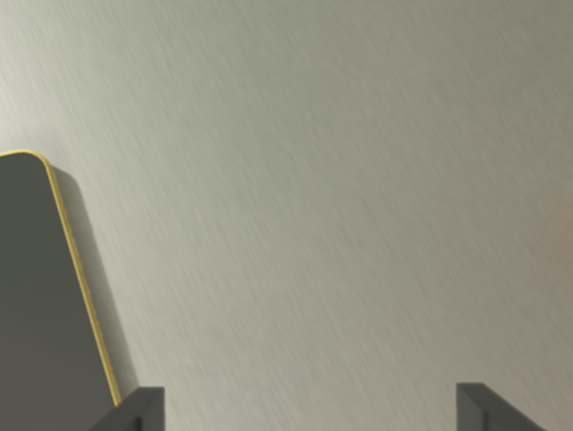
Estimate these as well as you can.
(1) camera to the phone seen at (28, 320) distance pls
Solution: 19.2 cm or so.
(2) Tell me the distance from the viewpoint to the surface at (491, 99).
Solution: Its depth is about 28.5 cm.
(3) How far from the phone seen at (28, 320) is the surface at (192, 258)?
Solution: I get 6.4 cm.
